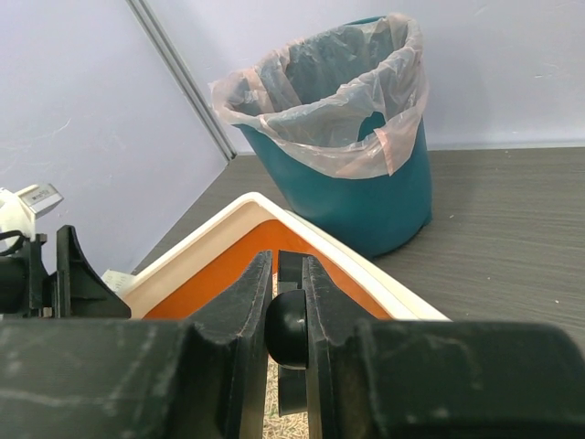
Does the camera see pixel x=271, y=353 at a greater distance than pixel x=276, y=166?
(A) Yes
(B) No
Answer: (B)
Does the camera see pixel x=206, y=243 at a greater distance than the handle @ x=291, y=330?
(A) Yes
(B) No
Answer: (A)
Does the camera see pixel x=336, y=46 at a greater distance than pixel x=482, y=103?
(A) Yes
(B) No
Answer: (B)
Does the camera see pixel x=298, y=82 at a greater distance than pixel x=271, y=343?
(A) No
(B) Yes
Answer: (B)
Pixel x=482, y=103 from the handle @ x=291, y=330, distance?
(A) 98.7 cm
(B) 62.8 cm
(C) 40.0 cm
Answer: (B)
